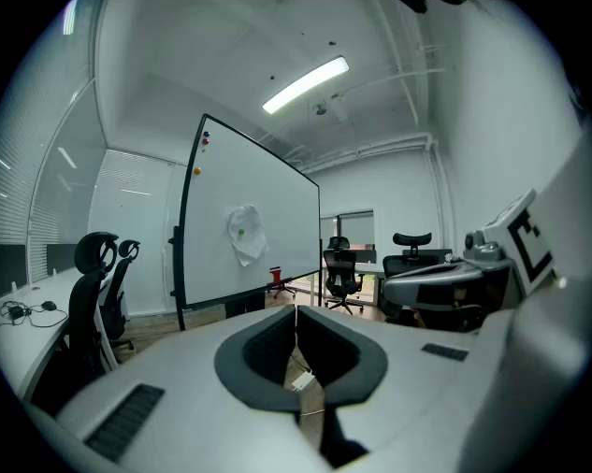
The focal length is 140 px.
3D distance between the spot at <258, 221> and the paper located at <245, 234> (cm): 11.4
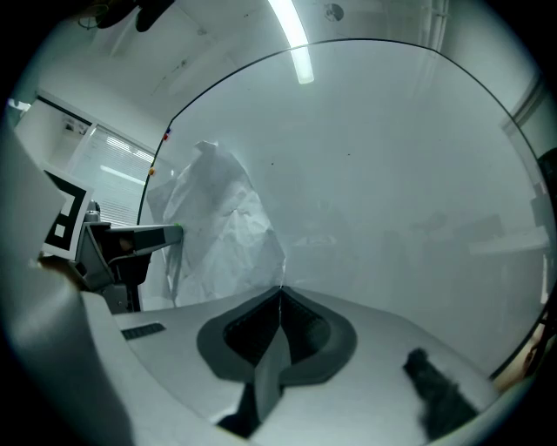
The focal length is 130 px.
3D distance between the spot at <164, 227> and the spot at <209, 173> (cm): 9.7
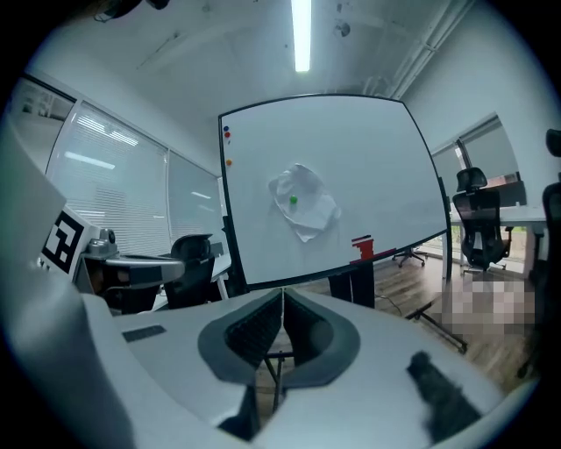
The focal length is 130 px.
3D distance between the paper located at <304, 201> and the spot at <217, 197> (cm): 250.6
